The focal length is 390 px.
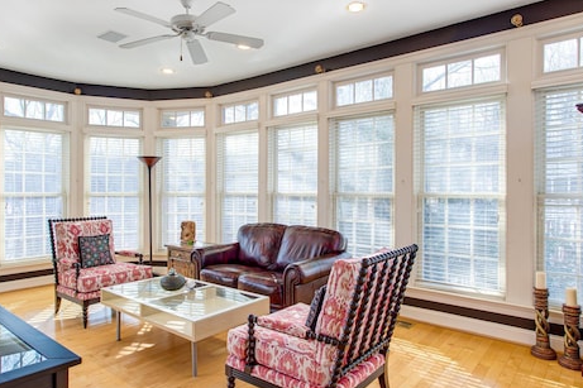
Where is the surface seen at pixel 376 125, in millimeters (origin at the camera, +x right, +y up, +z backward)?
(945, 764, -4298)

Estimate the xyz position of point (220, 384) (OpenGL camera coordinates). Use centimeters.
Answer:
(-50, -134, -272)

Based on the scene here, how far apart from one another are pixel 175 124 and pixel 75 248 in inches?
102

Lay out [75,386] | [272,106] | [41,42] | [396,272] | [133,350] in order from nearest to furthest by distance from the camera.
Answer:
[396,272] → [75,386] → [133,350] → [41,42] → [272,106]

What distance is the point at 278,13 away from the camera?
3.44 metres

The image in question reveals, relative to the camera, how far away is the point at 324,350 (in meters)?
1.99

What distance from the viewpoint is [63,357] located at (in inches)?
53.9

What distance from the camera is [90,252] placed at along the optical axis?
4.24 m

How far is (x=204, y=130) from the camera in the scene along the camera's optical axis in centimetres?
588

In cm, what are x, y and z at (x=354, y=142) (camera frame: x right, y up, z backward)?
(74, 61, -448)

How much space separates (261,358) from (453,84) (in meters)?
3.11

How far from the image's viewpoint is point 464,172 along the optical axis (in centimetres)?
374

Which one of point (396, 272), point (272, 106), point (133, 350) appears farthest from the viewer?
point (272, 106)

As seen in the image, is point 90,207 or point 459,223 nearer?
point 459,223

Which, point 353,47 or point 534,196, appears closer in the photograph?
point 534,196

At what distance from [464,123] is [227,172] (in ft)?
10.9

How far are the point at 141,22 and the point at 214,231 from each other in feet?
10.2

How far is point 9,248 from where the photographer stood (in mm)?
5125

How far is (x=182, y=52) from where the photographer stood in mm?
4378

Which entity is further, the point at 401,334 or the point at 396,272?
the point at 401,334

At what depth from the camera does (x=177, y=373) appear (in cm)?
288

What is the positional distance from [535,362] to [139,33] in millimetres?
4588

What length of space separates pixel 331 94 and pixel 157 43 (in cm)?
203
